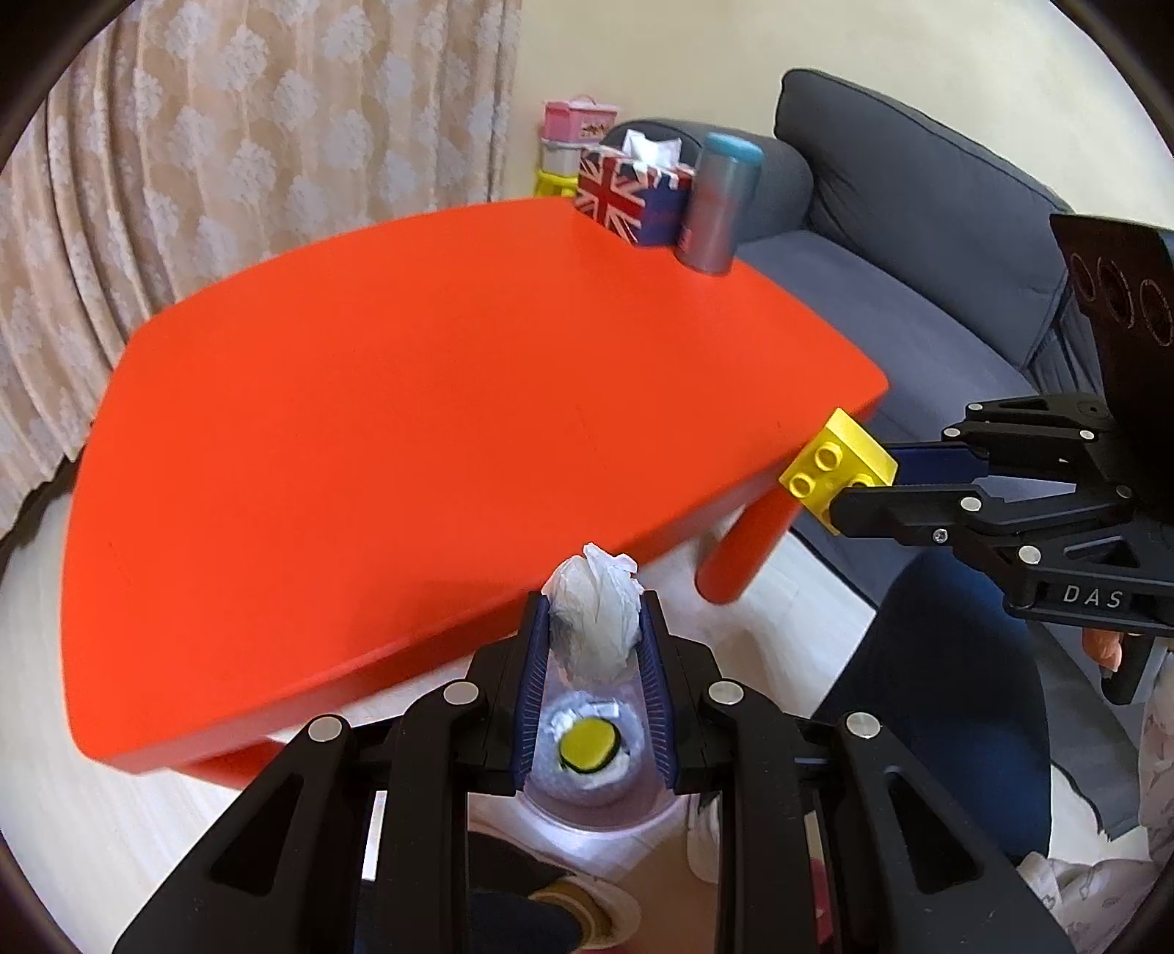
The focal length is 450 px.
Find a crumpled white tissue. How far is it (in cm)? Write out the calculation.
Pixel: (595, 624)
Opposite edges: (586, 681), (595, 545)
Apparent span = √((595 − 586)² + (681 − 545)²) = 136 px
Actual span ≈ 3.6 cm
Distance = focal length × actual span / apparent span = 450 × 3.6 / 136 = 11.9 cm
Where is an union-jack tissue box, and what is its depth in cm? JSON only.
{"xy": [632, 195], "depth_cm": 43.0}
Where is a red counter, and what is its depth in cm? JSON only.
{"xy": [412, 412], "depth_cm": 26.5}
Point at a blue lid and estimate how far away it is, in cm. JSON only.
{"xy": [734, 148], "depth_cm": 32.9}
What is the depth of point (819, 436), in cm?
13.7
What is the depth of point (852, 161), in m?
0.661
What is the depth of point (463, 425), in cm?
26.3
